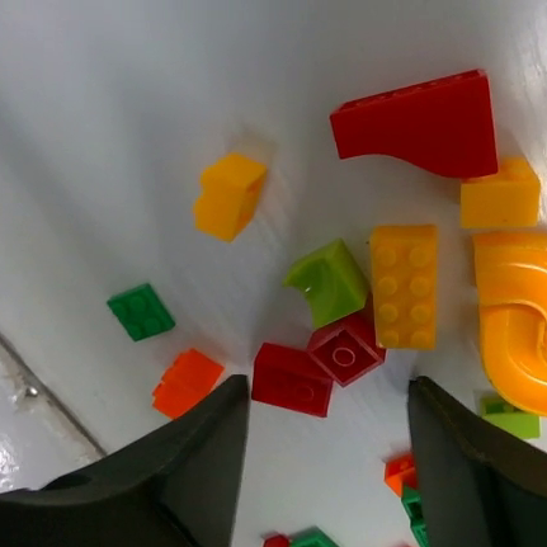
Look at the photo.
Q1. How broad is the red arched lego near <433, 126>? Answer in a sentence.
A1. The width of the red arched lego near <433, 126> is 1.6 cm.

Q2. What is the longest dimension of the red arched lego near <433, 126>? Answer in a sentence.
A2. Physically, the red arched lego near <433, 126> is about 3.1 cm in length.

